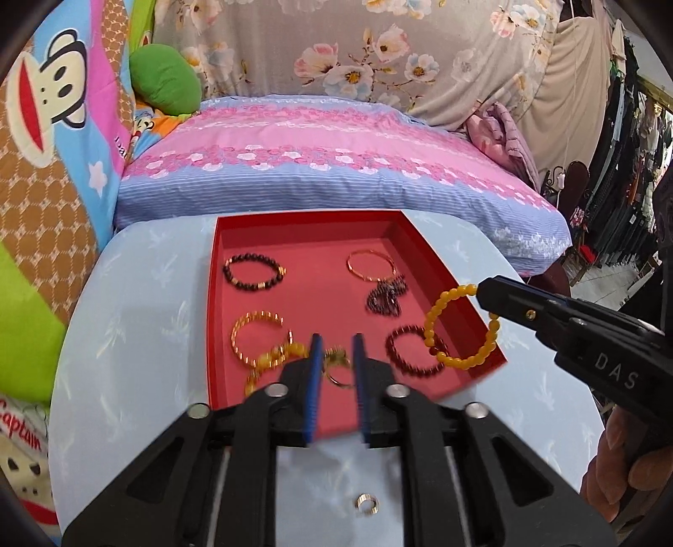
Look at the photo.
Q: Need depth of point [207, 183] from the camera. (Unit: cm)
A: 36.6 cm
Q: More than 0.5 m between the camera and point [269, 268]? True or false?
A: false
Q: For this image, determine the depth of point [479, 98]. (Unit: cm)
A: 88.0 cm
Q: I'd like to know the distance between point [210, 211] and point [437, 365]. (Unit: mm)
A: 399 mm
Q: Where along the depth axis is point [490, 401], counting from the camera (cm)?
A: 20.7 cm
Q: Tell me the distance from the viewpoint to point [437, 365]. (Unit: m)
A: 0.229 m
